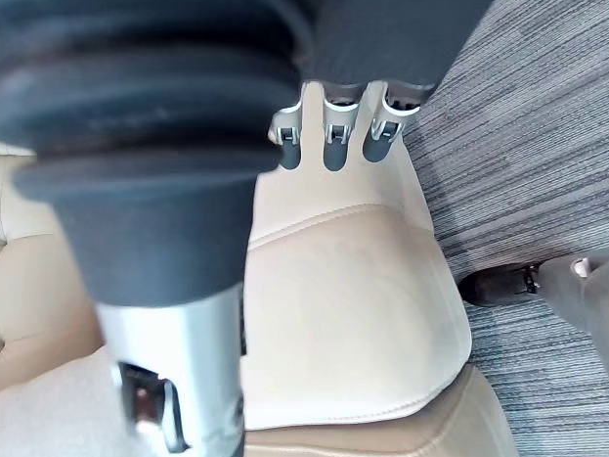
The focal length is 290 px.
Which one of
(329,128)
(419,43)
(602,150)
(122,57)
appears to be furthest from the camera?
(602,150)

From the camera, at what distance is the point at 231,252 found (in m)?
0.064

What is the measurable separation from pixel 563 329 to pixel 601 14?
20.40 inches

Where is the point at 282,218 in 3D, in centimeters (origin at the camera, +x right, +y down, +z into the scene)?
(-2.2, -1.0, 29.7)

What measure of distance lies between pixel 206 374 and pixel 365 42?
8.3 centimetres

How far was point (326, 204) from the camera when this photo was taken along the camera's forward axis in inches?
10.99

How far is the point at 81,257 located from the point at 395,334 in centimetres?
22.8

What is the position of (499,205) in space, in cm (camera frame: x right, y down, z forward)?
(34.5, -3.9, 53.9)

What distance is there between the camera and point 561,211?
19.31 inches

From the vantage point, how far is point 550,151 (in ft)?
1.659

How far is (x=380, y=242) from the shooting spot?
26.1 centimetres

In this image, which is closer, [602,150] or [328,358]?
[328,358]

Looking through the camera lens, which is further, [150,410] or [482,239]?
[482,239]

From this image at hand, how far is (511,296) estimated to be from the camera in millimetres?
506

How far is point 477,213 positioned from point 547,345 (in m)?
0.246

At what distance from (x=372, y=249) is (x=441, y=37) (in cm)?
20.0

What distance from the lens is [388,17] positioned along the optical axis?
0.063 meters

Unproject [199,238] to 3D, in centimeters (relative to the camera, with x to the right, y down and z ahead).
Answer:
(-2.1, 0.2, 5.8)

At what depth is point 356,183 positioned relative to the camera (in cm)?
28.0

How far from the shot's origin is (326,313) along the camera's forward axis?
25.6 cm

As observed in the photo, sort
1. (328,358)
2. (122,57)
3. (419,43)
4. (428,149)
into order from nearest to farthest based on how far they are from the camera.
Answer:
(122,57) < (419,43) < (328,358) < (428,149)

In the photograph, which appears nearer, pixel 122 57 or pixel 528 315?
pixel 122 57
